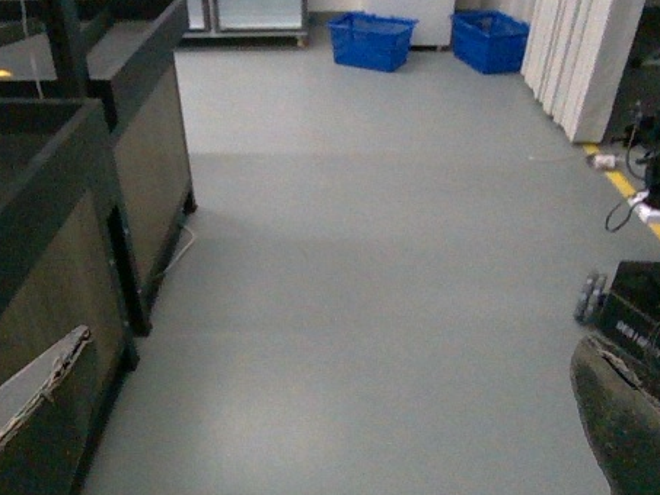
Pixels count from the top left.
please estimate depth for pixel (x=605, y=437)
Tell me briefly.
It's about 95 millimeters away.
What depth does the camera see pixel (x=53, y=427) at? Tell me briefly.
Pixel (x=53, y=427) sits about 82 millimeters away.
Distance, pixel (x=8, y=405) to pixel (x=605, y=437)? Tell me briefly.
Looks like 89 millimeters.
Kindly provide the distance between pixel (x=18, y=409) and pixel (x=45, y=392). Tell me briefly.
The distance is about 5 millimeters.
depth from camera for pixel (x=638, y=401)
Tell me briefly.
The depth is 87 millimeters.
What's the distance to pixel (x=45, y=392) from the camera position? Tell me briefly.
I'd estimate 79 millimeters.
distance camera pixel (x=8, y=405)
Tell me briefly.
The camera is 76 millimeters from pixel (x=8, y=405).
